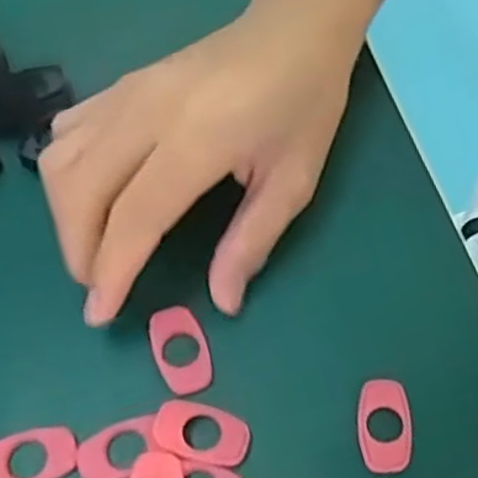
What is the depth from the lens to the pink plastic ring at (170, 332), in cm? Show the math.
Edge pixels: (168, 308), (194, 393)
Real size across the view ≈ 3.3 cm
Size in the image = √((194 − 168)² + (393 − 308)²) = 89 px
Focal length ≈ 760 px
Depth = focal length × real size ÷ size in the image = 760 × 3.3 ÷ 89 = 28.2 cm
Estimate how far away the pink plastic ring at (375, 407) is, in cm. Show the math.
Edge pixels: (381, 379), (385, 475)
Real size across the view ≈ 3.4 cm
Size in the image = √((385 − 381)² + (475 − 379)²) = 96 px
Depth = focal length × real size ÷ size in the image = 760 × 3.4 ÷ 96 = 26.9 cm
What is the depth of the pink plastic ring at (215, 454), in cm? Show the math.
Edge pixels: (153, 422), (250, 445)
Real size across the view ≈ 3.4 cm
Size in the image = √((250 − 153)² + (445 − 422)²) = 100 px
Depth = focal length × real size ÷ size in the image = 760 × 3.4 ÷ 100 = 25.8 cm
